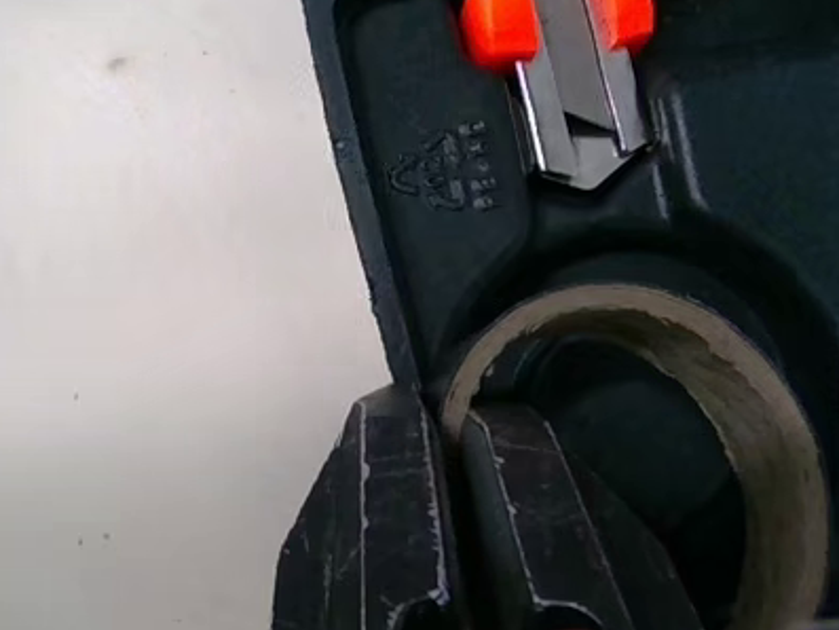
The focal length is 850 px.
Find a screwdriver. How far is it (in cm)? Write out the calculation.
Location: (556, 7)
Opposite edges: (465, 46), (652, 28)
Size in pixels = sqrt((652 - 465)^2 + (46 - 28)^2) = 188 px
Actual size ≈ 2.8 cm
Depth = focal length * actual size / size in pixels = 850 * 2.8 / 188 = 12.7 cm
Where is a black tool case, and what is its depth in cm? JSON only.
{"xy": [759, 210], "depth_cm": 11.9}
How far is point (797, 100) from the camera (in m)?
0.121
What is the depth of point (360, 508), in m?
0.075
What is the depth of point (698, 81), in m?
0.121
